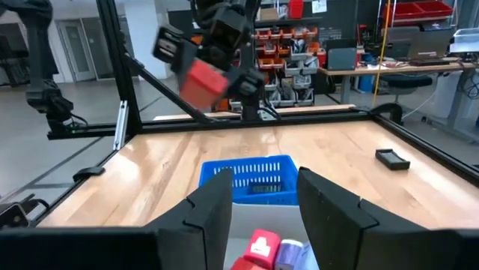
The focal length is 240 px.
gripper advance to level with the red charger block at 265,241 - 12 centimeters
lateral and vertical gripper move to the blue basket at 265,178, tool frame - 3 centimeters to the right, then 16 centimeters down
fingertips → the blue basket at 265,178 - 32 centimeters
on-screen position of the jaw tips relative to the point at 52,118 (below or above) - below
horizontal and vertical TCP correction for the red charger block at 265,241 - 2 centimeters to the right, then 15 centimeters down
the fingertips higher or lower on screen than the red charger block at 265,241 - higher
